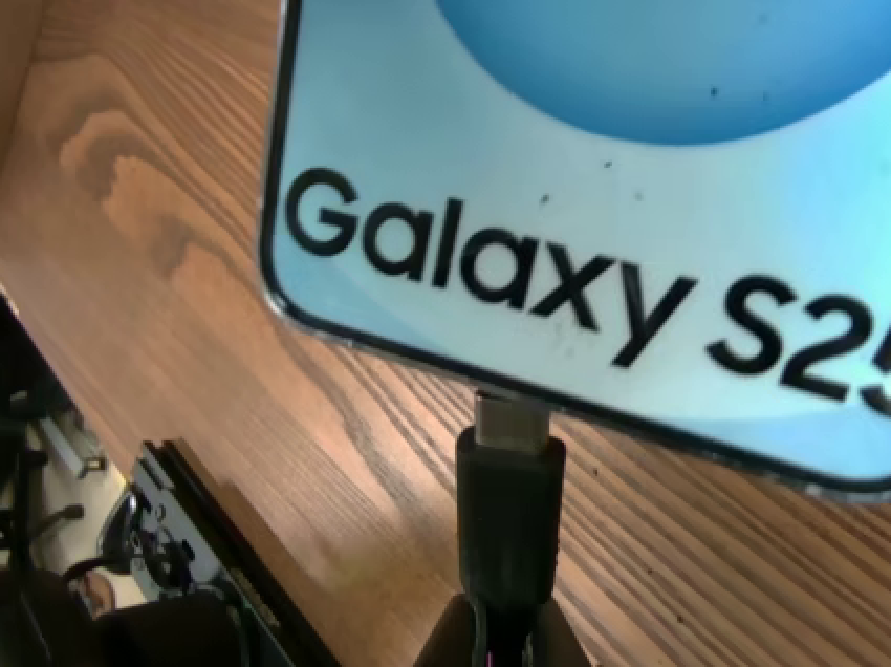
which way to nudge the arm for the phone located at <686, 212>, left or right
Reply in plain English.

Looks like right.

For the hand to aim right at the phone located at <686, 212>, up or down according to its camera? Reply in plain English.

Up in the wrist-cam view.

